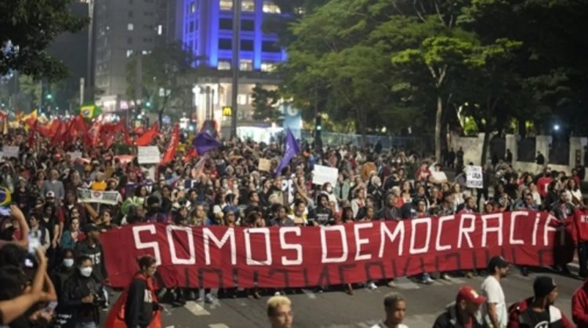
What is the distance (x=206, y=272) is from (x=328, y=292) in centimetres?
218

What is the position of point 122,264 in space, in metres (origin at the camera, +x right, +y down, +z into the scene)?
(-2.56, 1.51, 11.47)

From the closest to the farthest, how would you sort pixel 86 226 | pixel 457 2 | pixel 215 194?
1. pixel 86 226
2. pixel 215 194
3. pixel 457 2

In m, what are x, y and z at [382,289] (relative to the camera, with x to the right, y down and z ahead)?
(1.52, 2.13, 13.09)

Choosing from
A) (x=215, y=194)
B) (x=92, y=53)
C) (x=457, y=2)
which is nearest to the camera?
(x=215, y=194)

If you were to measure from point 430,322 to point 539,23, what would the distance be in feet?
96.4

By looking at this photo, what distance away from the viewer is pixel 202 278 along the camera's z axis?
39.1 feet

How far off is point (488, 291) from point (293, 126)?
203 ft

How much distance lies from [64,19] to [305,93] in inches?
1274

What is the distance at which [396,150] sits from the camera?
40844 millimetres

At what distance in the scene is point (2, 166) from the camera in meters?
18.5

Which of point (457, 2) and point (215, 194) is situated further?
point (457, 2)

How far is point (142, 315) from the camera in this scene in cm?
736

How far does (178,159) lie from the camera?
25.5 m

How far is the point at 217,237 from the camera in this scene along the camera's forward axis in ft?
39.3

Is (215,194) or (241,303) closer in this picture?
(241,303)

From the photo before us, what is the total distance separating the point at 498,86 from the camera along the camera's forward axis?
36.3 metres

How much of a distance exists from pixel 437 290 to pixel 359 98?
104 feet

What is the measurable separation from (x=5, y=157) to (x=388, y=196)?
12.9 metres

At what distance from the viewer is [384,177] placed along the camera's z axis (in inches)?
894

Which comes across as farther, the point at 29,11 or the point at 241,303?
the point at 29,11

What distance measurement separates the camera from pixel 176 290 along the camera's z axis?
39.4 ft

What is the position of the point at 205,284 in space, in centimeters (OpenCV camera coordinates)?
(-138, 187, 1192)
